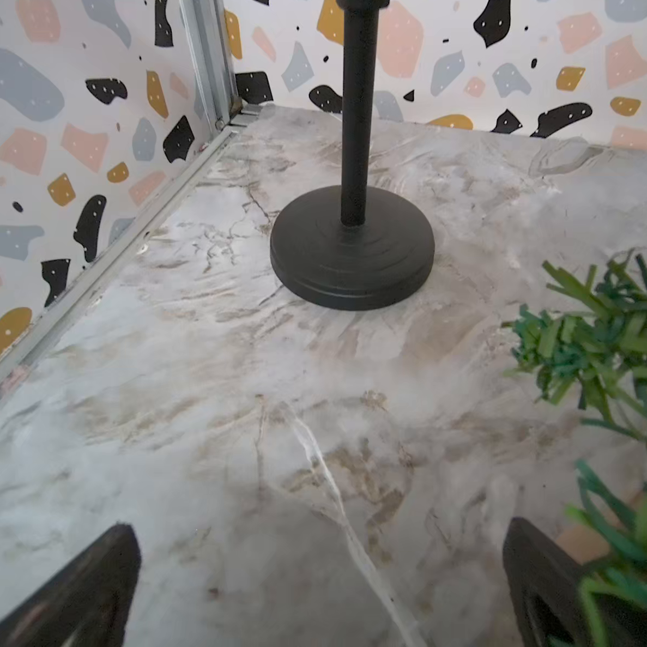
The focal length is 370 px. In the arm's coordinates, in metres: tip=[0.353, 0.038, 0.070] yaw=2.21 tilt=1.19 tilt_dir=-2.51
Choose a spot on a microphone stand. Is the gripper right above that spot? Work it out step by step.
Microphone stand: at (351, 247)
Spot straight below the gripper: (323, 586)
Offset right in the image ≈ 0.020 m
Offset up in the image ≈ 0.171 m
Image right, in the arm's axes = (cos(yaw), sin(yaw)) = (cos(2.21), sin(2.21)) = (-0.597, 0.803)
Image up, in the arm's axes = (-sin(yaw), cos(yaw)) = (-0.803, -0.597)
Move = offset right × image right + offset up × image up = 0.020 × (-0.597, 0.803) + 0.171 × (-0.803, -0.597) = (-0.149, -0.086) m
Goal = tip + move = (0.353, 0.038) + (-0.149, -0.086) = (0.204, -0.048) m
Distance to move = √((-0.149)² + (-0.086)²) = 0.172 m
Lined up (within 0.02 m)? 0.172 ≥ 0.02, so no
